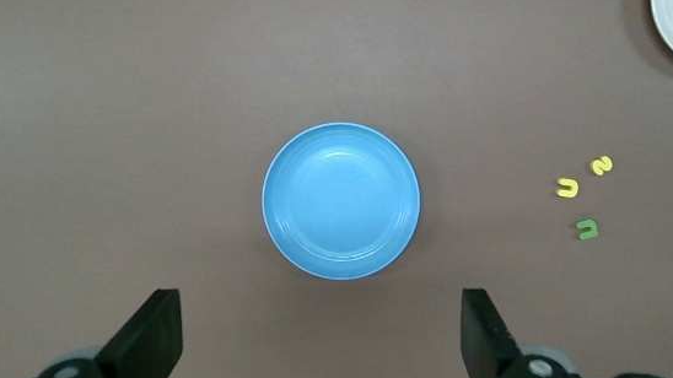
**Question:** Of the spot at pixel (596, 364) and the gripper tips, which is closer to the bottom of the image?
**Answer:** the spot at pixel (596, 364)

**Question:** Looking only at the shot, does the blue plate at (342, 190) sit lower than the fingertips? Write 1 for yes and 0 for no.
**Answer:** 0

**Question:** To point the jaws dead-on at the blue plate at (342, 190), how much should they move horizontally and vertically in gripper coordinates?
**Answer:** left 0.2 inches and down 2.7 inches

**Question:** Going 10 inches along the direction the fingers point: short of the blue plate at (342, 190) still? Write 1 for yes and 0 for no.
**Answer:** 1

